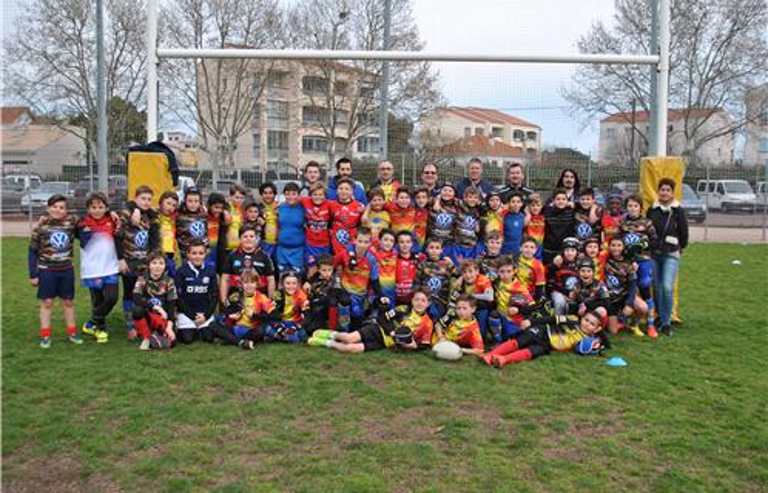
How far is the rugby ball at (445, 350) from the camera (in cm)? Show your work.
Edge pixels: (432, 348), (463, 353)
Actual size ≈ 29.2 cm
Apparent size = √((463 - 432)² + (353 - 348)²) = 31 px
Focal length ≈ 640 px
Distance = focal length × actual size / apparent size = 640 × 29.2 / 31 = 602.8 cm
